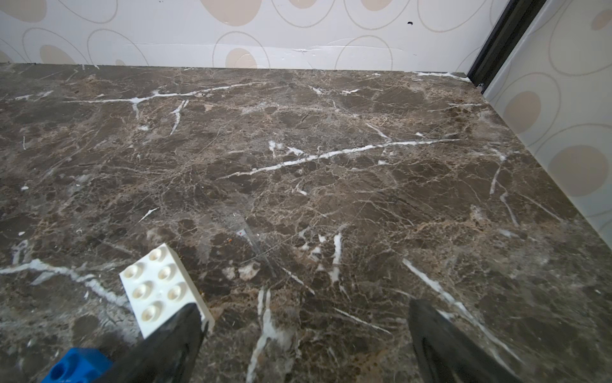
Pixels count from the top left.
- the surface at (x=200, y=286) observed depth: 16.1 centimetres
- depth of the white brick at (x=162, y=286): 14.1 centimetres
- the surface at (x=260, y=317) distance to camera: 14.9 centimetres
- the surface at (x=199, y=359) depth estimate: 13.6 centimetres
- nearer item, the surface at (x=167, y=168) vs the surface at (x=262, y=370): The surface at (x=262, y=370)
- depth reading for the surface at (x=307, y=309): 15.2 centimetres
